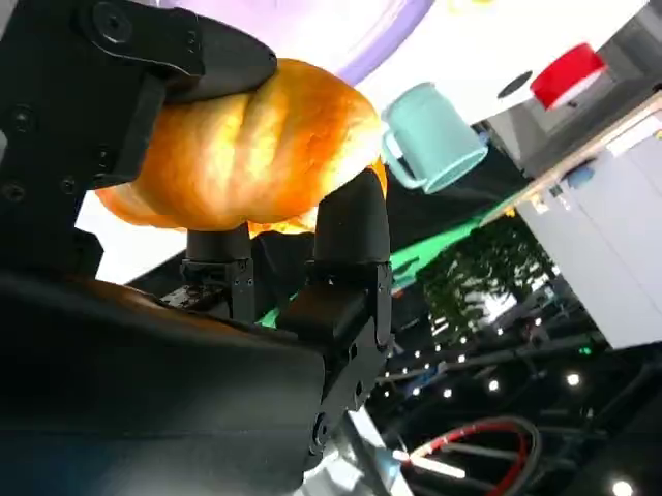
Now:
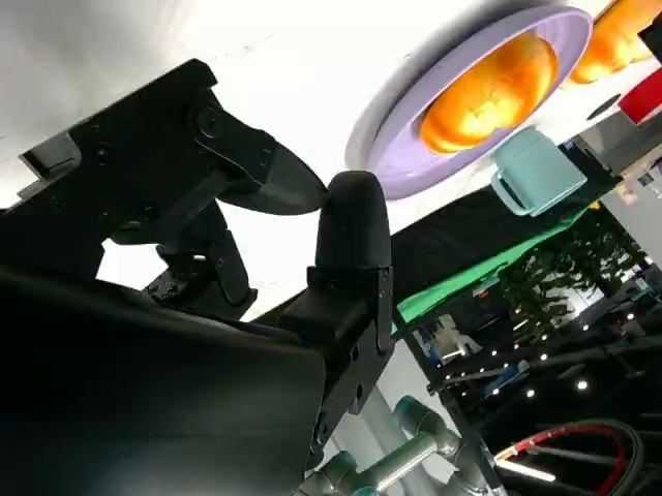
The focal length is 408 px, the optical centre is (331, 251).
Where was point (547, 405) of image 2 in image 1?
[462, 404]
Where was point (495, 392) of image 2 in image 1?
[416, 392]
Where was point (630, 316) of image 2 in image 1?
[538, 322]
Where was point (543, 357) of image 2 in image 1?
[461, 358]
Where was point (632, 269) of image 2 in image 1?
[541, 277]
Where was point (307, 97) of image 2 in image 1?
out of view
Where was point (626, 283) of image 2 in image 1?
[536, 292]
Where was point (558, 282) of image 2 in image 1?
[476, 287]
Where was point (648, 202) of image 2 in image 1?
[557, 213]
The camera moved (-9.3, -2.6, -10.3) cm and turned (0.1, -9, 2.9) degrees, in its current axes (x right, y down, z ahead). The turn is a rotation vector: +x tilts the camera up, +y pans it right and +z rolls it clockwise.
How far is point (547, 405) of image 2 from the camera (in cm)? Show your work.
Same point in image 1: (462, 404)
Lens distortion: small
Without the rotation = (462, 404) rotated by (-0.1, 9, -2.9) degrees = (546, 406)
Parallax in x = 546 − 547 = -1 px, too small to triangulate
Estimated depth ≈ 420.0 cm
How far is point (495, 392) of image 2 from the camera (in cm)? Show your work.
Same point in image 1: (416, 392)
Lens distortion: small
Without the rotation = (416, 392) rotated by (-0.1, 9, -2.9) degrees = (493, 393)
Parallax in x = 493 − 495 = -2 px, too small to triangulate
Estimated depth ≈ 448.6 cm
